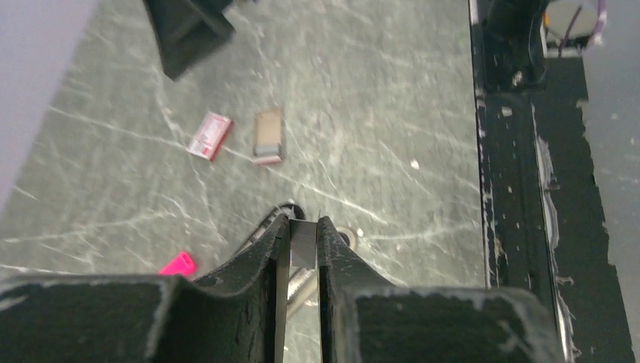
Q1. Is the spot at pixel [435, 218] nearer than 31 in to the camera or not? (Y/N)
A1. Y

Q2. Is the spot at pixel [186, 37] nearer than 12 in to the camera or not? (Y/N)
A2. Y

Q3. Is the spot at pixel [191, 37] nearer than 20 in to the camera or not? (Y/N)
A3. Y

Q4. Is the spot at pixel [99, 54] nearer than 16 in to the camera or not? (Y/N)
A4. N

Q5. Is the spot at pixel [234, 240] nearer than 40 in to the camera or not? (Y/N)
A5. Y

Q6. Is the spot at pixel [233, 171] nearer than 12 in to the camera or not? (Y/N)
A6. N

